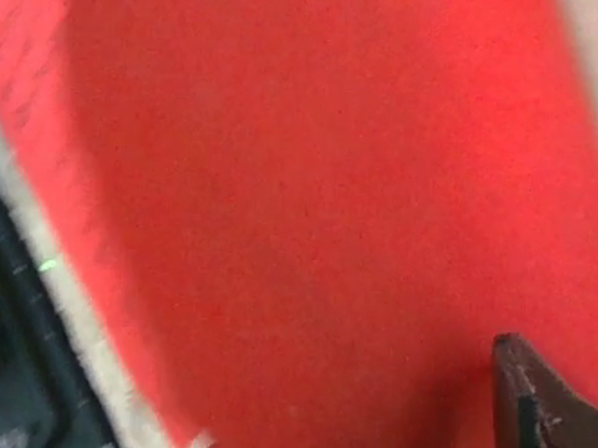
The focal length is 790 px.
From the lens, the point at (553, 94) is about nineteen centimetres away.
The camera is separated from the point at (461, 38) by eighteen centimetres.
The point at (535, 130) appears at a camera distance of eighteen centimetres.
The point at (112, 394) has a depth from the camera of thirty-six centimetres.
From the lens, the point at (17, 376) is about thirty-nine centimetres away.
Between the point at (546, 156) and the point at (17, 376), the distance is twenty-nine centimetres.
